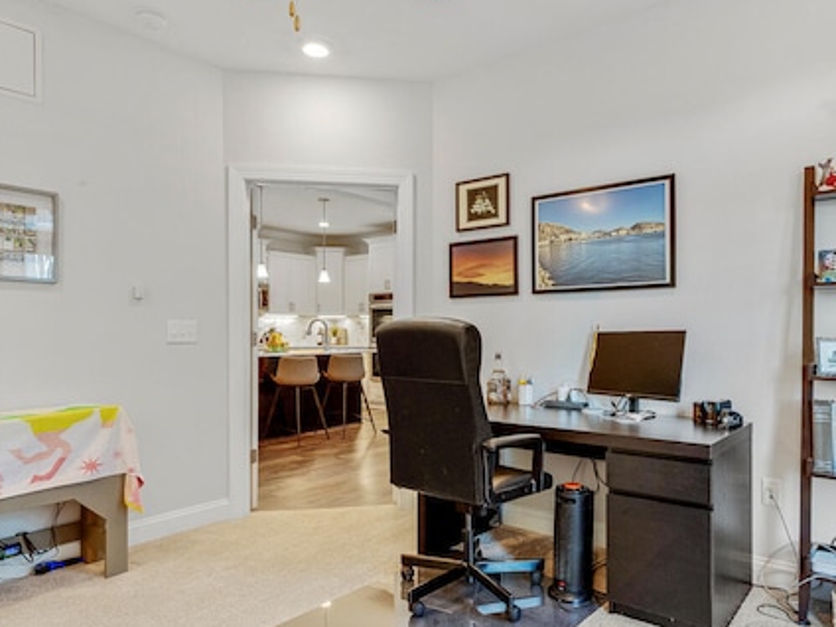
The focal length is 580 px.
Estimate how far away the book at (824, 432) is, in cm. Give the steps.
Opposite edges: (822, 400), (822, 473)
Real size: about 28.0 cm
Size in pixels = 473 - 400 = 73 px
Depth = focal length * real size / size in pixels = 580 * 28.0 / 73 = 222.5 cm
